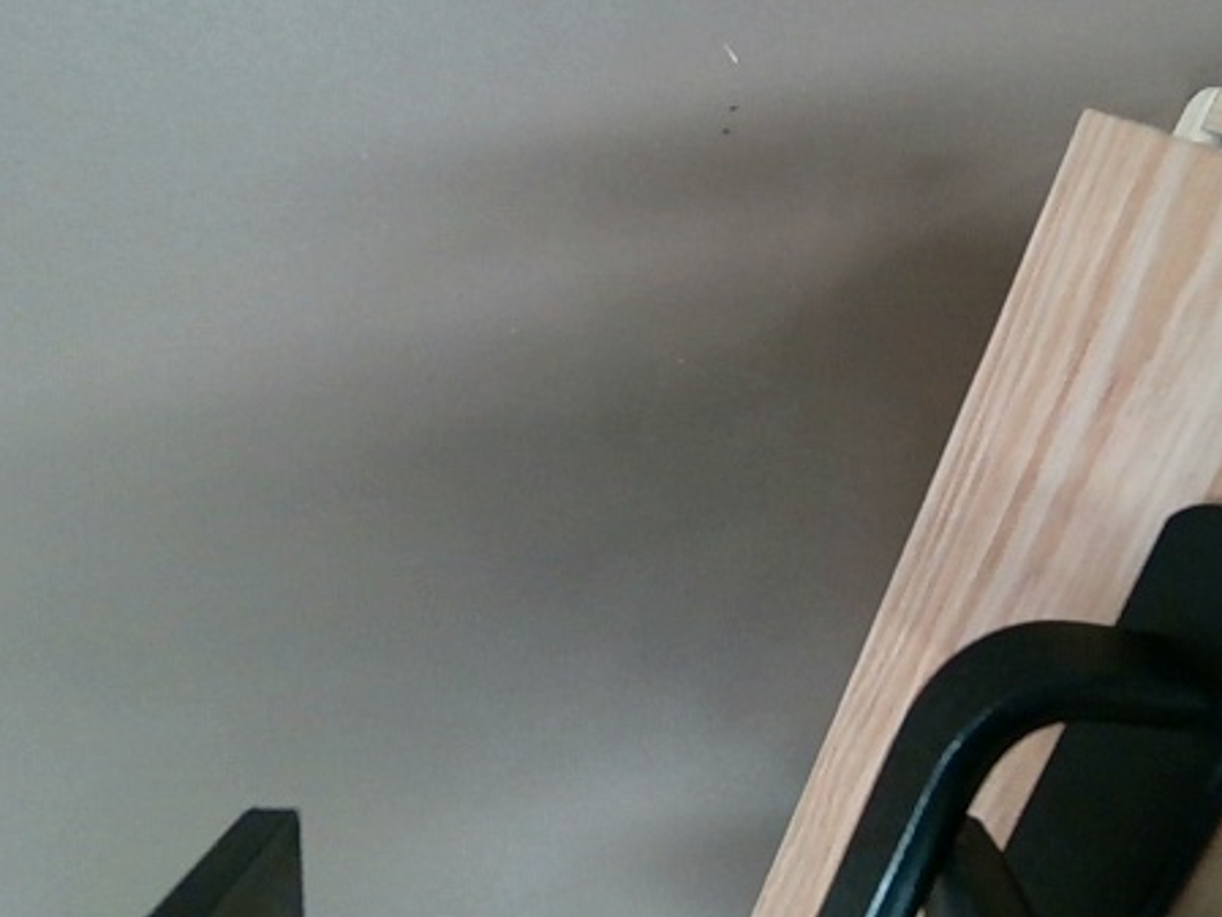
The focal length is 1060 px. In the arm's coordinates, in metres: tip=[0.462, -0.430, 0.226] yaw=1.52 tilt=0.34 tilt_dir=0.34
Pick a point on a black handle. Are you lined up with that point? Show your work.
Black handle: at (1002, 711)
Spot straight below the gripper: (553, 298)
Offset right in the picture ~ 0.050 m
Offset up in the picture ~ 0.031 m, ignoring height (the point only appears below the landing spot because of the viewpoint)
Picture right, in the arm's axes = (cos(yaw), sin(yaw)) = (cos(1.52), sin(1.52)) = (0.051, 0.999)
Picture up, in the arm's axes = (-sin(yaw), cos(yaw)) = (-0.999, 0.051)
Move = offset right * picture right + offset up * picture up = 0.050 * (0.051, 0.999) + 0.031 * (-0.999, 0.051) = (-0.028, 0.052) m
Goal = tip + move = (0.462, -0.430) + (-0.028, 0.052) = (0.434, -0.378) m
Length of the move = sqrt((-0.028)**2 + 0.052**2) = 0.059 m
Lined up (within 0.02 m)? 0.059 >= 0.02, so no
